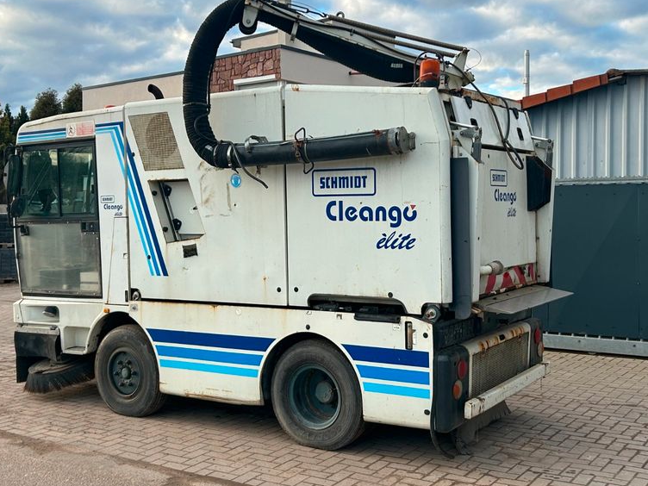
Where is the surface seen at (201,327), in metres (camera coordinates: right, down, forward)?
(-1.07, 0.73, 6.48)

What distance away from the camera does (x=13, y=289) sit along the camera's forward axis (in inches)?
784

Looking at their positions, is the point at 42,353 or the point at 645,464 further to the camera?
the point at 42,353

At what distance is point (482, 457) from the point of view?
18.7 ft

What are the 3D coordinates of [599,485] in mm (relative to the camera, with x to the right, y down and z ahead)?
(1905, 1678, 5052)

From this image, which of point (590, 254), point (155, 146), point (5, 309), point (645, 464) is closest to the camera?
point (645, 464)

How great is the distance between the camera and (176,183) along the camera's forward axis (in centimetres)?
663

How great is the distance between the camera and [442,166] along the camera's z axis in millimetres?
5208

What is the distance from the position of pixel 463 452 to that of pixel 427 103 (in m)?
2.73

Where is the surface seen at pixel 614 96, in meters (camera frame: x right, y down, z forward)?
(4.49, -2.26, 11.11)

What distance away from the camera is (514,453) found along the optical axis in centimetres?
579

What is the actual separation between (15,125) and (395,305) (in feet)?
142

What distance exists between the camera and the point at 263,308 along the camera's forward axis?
6.15 m

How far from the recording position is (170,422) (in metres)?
6.92

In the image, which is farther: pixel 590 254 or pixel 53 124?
pixel 590 254

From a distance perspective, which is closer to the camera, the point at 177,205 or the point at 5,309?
the point at 177,205

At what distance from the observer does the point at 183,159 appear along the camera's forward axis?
21.2 feet

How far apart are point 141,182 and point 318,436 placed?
9.11 ft

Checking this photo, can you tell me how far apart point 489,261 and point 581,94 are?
21.7 feet

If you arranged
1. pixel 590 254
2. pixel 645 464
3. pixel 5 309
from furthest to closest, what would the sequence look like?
1. pixel 5 309
2. pixel 590 254
3. pixel 645 464

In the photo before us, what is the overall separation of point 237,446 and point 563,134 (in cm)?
787

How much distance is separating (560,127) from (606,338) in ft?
12.4

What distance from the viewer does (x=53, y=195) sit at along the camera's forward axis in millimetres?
7504
